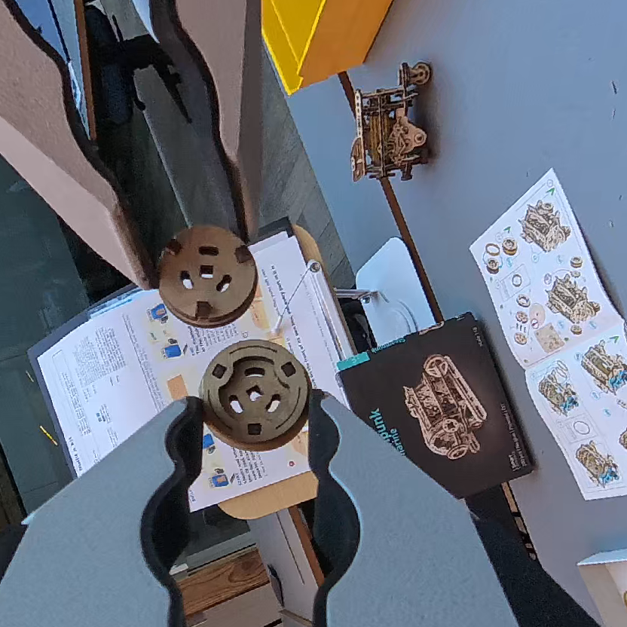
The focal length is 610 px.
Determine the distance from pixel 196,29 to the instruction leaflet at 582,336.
55.5 centimetres

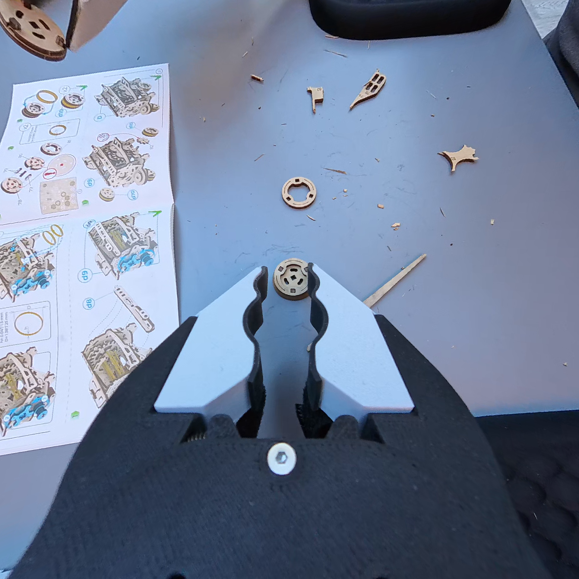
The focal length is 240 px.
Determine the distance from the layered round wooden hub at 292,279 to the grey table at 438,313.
9.9 centimetres

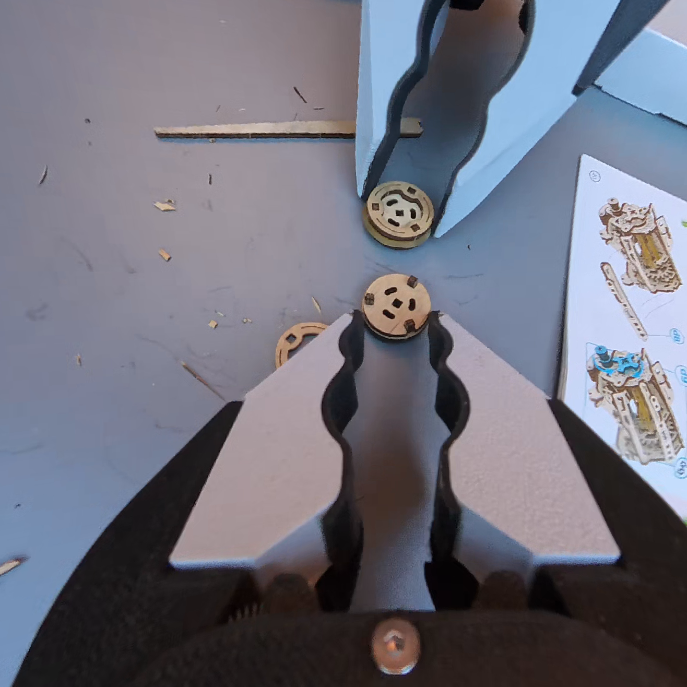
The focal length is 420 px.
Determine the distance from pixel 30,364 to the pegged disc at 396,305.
11.4 centimetres

